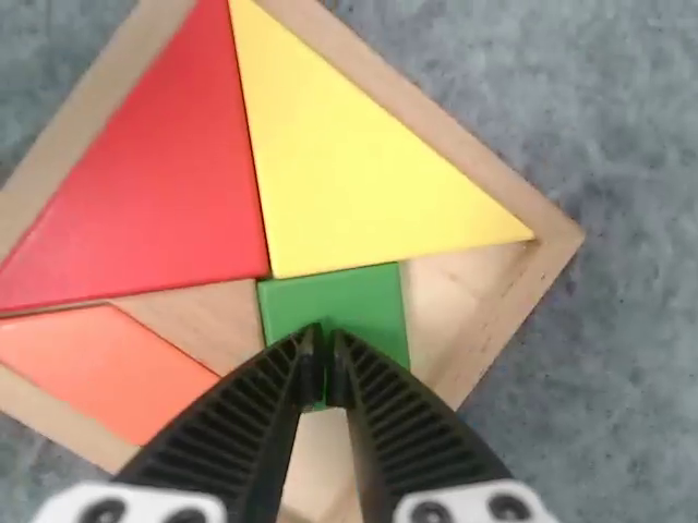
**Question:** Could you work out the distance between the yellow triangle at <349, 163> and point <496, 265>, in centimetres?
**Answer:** 4.9 centimetres

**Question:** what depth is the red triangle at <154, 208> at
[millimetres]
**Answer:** 118 millimetres

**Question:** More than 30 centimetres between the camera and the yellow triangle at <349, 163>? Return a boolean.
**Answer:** False

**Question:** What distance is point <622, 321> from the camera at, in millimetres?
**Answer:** 143 millimetres

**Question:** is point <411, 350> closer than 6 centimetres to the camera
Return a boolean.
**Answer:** False

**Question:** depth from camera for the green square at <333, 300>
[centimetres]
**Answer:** 12.3 centimetres

